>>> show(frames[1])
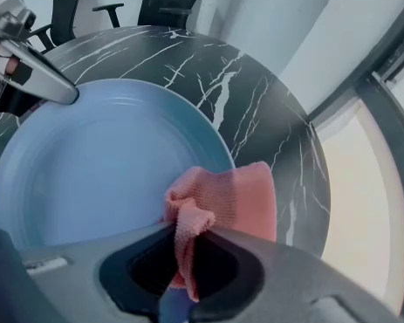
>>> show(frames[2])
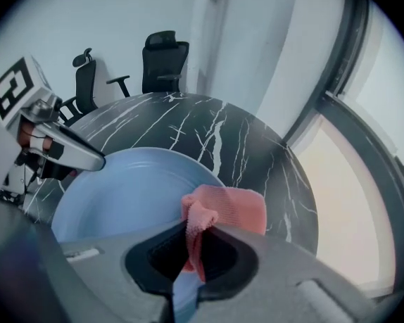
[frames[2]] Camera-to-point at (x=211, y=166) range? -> roughly 19cm
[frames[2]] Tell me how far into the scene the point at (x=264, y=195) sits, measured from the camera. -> roughly 16cm
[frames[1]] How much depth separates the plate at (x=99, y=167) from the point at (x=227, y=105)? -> roughly 9cm
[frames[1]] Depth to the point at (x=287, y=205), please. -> roughly 15cm
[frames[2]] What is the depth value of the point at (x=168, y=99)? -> roughly 37cm
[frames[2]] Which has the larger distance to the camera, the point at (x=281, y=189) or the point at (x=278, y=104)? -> the point at (x=278, y=104)
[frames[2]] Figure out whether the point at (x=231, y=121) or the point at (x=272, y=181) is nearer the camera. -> the point at (x=272, y=181)
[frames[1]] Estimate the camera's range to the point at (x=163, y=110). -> roughly 14cm
